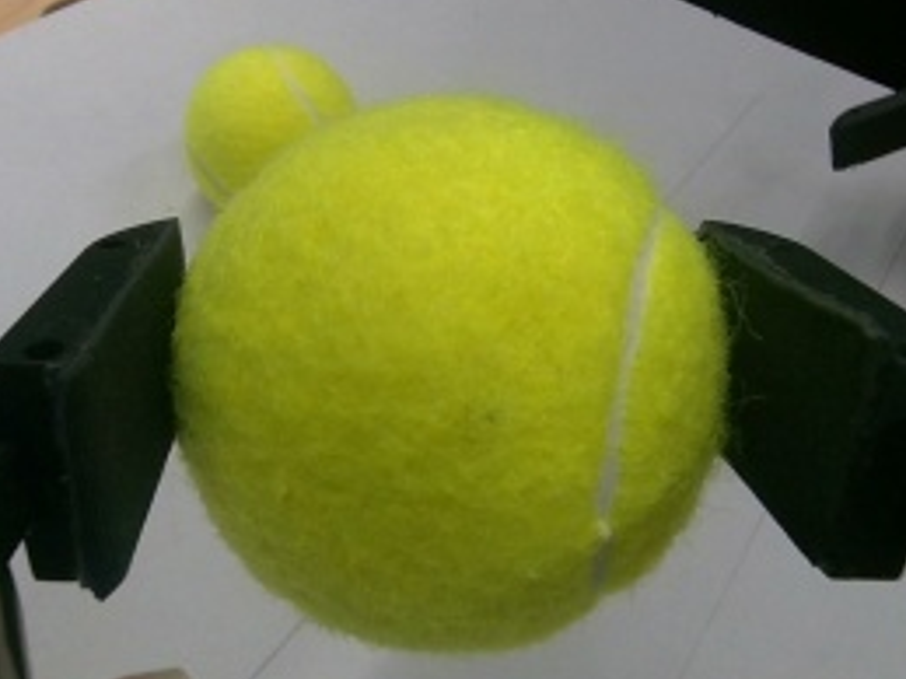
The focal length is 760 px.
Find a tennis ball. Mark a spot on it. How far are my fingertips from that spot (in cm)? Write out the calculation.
Where the fingertips would meet: at (421, 306), depth ≈ 10.8 cm
Tennis ball: at (271, 92), depth ≈ 26.3 cm
Forward = object depth - fingertip depth = 26.3 - 10.8 = 15.5 cm
Right of the fingertips ≈ -4.5 cm
Down from the fingertips ≈ -8.1 cm
Distance = √(forward² + right² + down²) = √(15.5² + (-4.5)² + (-8.1)²) = 18.1 cm
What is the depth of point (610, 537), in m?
0.066
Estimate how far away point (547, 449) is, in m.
0.061
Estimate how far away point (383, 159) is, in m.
0.067
